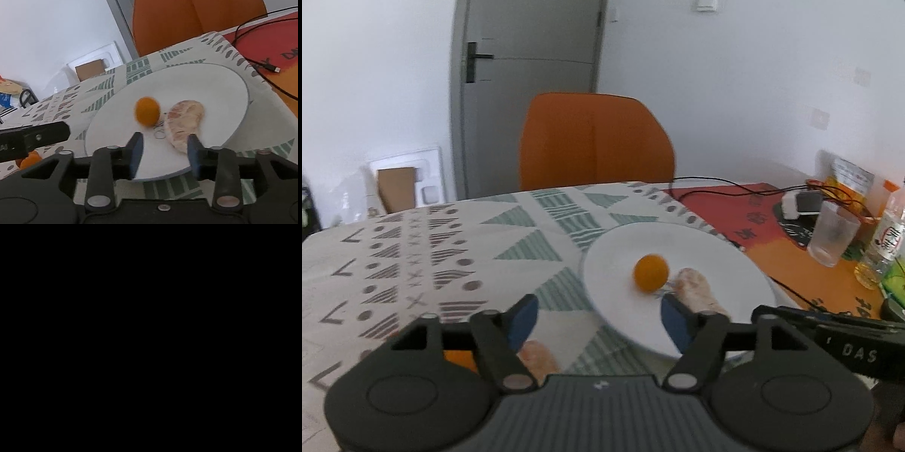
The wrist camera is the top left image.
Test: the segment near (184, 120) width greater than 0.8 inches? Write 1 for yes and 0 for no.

1

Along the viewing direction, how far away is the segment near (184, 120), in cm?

roughly 25.2 centimetres

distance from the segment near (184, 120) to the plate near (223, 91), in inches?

roughly 2.5 inches

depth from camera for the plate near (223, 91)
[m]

roughly 0.269 metres

